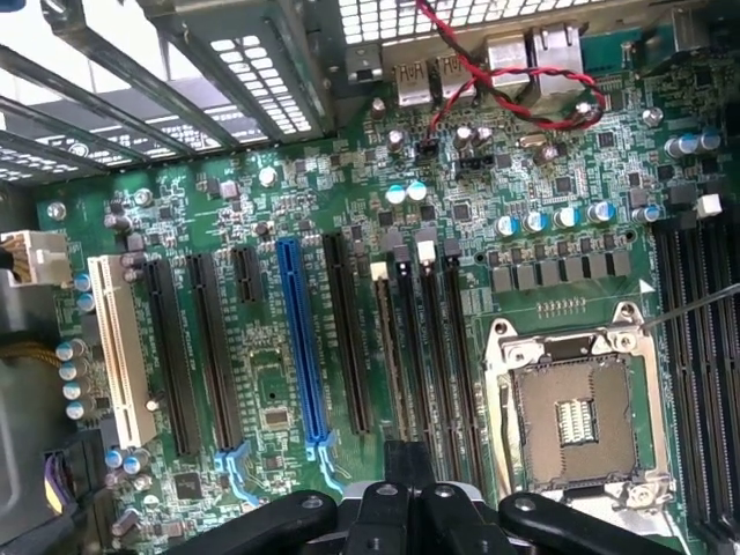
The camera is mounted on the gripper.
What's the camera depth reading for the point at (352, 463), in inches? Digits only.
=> 8.3
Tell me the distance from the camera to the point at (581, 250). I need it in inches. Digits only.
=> 7.9
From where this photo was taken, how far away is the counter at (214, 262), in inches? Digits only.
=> counter not visible
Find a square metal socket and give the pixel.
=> (572, 409)
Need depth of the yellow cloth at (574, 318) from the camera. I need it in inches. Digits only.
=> not in frame
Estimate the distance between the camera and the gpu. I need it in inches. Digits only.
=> gpu not found
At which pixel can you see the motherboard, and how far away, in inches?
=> (279, 394), 8.3 in
